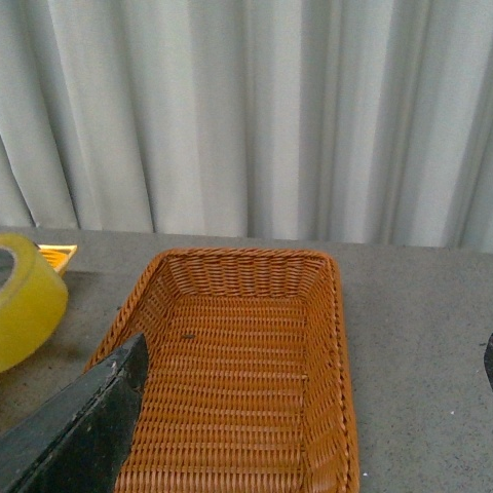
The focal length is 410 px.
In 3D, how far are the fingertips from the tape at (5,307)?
approx 0.295m
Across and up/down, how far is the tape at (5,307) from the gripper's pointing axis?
0.212m to the left, then 0.120m down
